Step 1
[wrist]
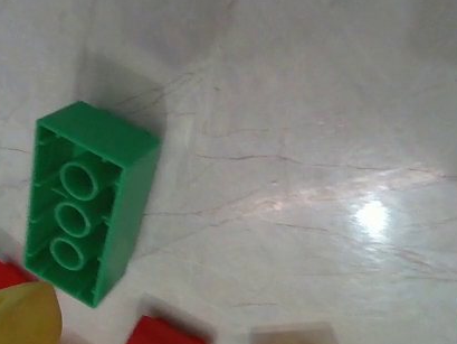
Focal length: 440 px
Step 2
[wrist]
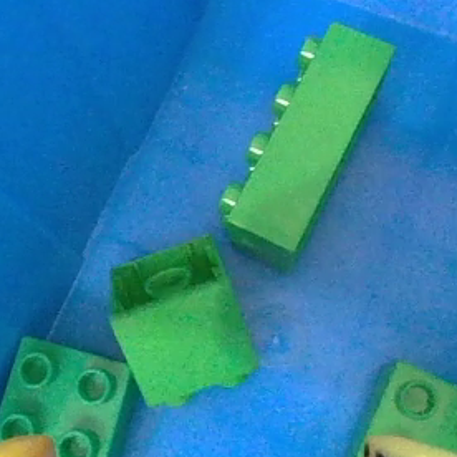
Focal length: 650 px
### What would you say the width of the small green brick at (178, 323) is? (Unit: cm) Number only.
3.3

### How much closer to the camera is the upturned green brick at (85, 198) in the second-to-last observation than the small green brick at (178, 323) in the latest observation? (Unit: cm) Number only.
3.1

